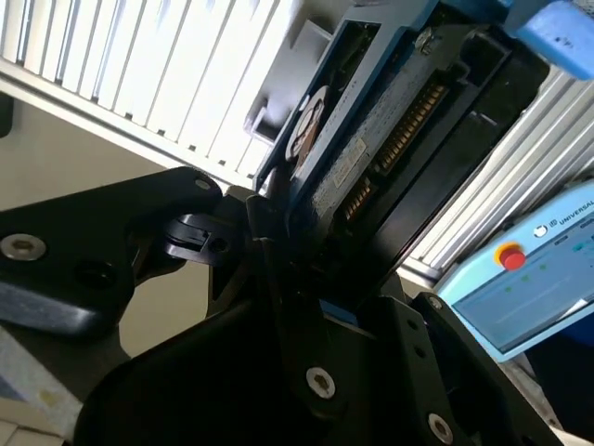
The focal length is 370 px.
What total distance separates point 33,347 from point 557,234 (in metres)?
0.57

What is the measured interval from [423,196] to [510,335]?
0.60 meters

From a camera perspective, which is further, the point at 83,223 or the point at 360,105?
the point at 360,105

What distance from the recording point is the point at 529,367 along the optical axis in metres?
0.84

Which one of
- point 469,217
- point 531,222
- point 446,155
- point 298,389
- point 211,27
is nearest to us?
point 298,389

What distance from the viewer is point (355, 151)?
105 millimetres

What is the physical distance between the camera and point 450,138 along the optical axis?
0.277ft

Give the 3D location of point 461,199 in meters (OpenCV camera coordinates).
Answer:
(0.224, -0.037, 0.496)

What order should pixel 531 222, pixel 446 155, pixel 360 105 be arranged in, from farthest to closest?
pixel 531 222
pixel 360 105
pixel 446 155

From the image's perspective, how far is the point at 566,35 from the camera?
0.226ft

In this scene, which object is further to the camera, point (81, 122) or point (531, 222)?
point (531, 222)

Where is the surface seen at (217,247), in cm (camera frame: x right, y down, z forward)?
(-2.3, 0.6, 10.6)

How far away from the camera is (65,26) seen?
0.38 meters

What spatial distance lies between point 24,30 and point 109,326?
469 mm

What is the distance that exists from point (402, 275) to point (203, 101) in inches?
14.64

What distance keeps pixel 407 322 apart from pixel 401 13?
88 millimetres

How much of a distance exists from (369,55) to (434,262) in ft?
1.58

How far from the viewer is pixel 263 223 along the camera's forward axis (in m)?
0.11

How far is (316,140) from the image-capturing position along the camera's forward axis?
131mm

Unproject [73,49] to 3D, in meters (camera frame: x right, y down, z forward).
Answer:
(-0.243, -0.191, 0.394)

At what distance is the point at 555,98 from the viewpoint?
43.2cm

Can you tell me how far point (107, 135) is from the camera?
0.44 m

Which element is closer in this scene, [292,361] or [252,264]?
[292,361]
